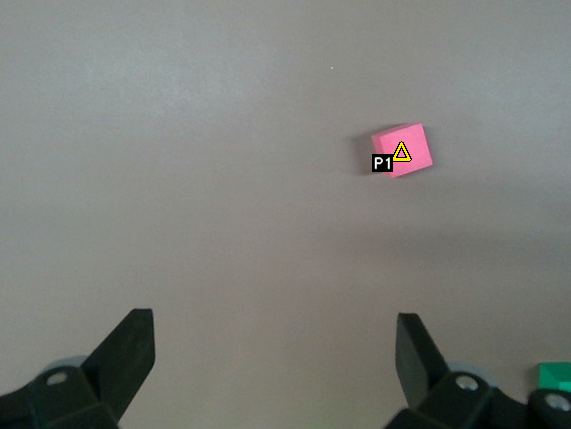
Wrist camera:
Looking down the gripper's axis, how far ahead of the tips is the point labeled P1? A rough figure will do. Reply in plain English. Something like 16 in.
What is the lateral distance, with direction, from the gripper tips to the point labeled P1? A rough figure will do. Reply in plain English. Estimate: 6 in right.
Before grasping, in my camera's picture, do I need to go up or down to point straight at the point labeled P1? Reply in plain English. Up in the wrist-cam view.
